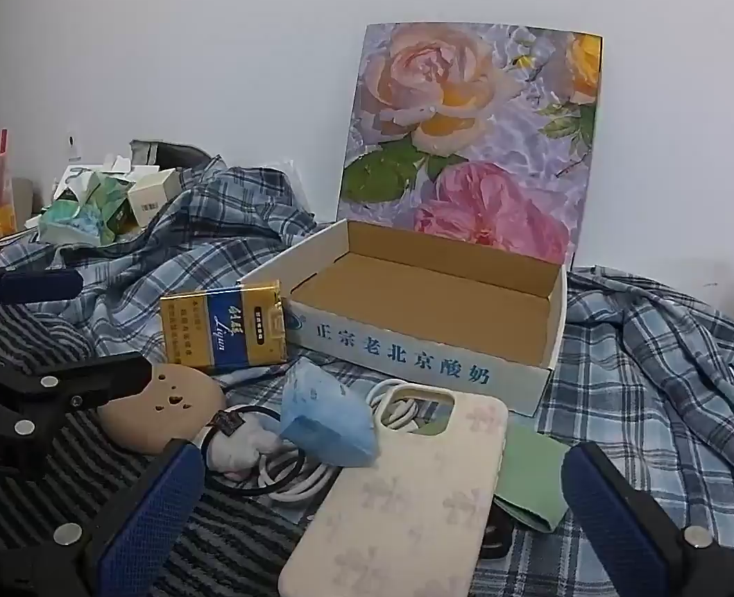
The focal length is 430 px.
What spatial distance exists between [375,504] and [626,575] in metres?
0.114

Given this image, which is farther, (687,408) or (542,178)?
(542,178)

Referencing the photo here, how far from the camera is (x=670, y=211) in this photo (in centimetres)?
40.3

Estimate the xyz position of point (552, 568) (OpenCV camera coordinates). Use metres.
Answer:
(0.083, 0.120, 0.150)

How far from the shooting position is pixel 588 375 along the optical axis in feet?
0.934

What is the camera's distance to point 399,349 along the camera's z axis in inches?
10.58

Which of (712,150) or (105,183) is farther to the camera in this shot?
(105,183)

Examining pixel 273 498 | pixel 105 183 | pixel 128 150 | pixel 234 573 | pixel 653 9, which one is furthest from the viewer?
pixel 128 150

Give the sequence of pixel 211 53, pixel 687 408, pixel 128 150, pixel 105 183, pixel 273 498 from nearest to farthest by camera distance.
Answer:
pixel 273 498, pixel 687 408, pixel 105 183, pixel 211 53, pixel 128 150

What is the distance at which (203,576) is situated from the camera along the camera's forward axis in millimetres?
138

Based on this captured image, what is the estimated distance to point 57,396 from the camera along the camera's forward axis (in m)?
0.111

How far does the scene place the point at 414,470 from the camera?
175 millimetres

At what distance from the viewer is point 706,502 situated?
165 mm

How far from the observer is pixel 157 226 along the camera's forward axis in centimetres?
44.2

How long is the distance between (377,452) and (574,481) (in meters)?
0.106

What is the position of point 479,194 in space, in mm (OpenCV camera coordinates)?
(122, -114, 444)

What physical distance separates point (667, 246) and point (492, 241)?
0.224m

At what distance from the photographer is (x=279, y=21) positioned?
0.528m

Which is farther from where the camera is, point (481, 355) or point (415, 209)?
point (415, 209)

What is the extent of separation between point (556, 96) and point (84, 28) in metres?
1.053

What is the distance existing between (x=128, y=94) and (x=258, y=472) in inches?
33.62

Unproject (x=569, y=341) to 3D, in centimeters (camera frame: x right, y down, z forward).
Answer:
(17.2, 3.5, 33.3)

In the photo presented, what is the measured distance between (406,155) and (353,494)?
0.401 meters
